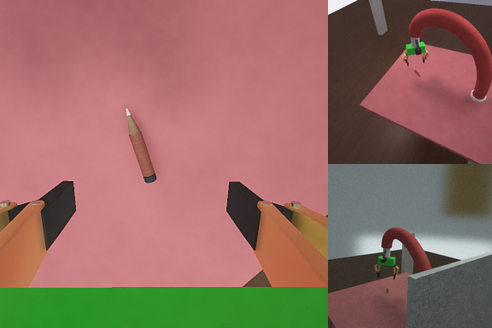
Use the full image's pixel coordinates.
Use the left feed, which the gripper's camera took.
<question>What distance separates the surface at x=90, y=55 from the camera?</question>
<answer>0.222 m</answer>
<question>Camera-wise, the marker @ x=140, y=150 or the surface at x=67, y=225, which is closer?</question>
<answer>The marker @ x=140, y=150</answer>
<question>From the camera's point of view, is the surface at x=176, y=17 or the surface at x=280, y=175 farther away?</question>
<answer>The surface at x=280, y=175</answer>
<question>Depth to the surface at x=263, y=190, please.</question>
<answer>0.279 m</answer>
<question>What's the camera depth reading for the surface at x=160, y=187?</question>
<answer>0.270 m</answer>
